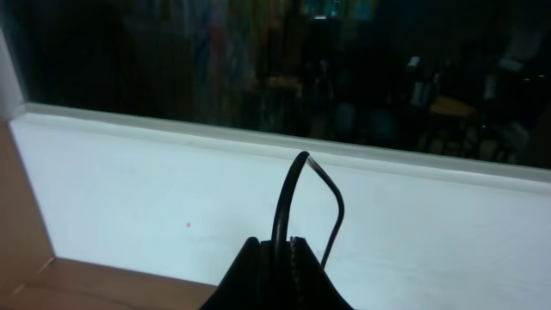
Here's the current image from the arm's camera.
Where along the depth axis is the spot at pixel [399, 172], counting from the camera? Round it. 48 cm.
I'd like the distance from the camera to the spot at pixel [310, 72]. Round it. 52 cm.
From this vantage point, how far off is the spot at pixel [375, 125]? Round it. 54 cm.
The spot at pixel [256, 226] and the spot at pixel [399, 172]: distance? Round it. 29 cm.
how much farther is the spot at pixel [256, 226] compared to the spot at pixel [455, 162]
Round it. 8 cm.
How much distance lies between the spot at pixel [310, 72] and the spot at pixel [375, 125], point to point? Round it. 16 cm.
